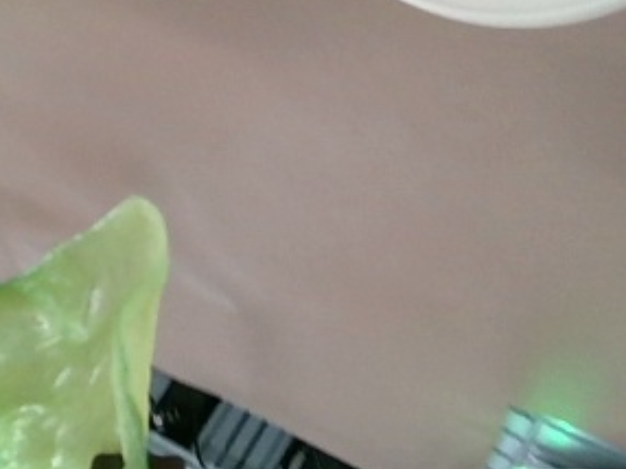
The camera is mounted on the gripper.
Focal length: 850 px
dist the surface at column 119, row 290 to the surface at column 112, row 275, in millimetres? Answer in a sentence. The distance from the surface at column 119, row 290 to the surface at column 112, row 275 is 3 millimetres.
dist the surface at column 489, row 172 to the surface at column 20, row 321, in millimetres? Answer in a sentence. The distance from the surface at column 489, row 172 to the surface at column 20, row 321 is 374 millimetres.
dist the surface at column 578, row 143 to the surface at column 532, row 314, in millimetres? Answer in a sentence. The distance from the surface at column 578, row 143 to the surface at column 532, row 314 is 156 millimetres.
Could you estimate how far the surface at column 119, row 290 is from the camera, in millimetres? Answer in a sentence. Relative to the camera, the surface at column 119, row 290 sits at a depth of 148 millimetres.
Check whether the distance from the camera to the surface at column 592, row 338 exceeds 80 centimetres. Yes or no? No
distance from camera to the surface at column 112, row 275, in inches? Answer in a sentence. In this image, the depth of the surface at column 112, row 275 is roughly 5.9 inches.
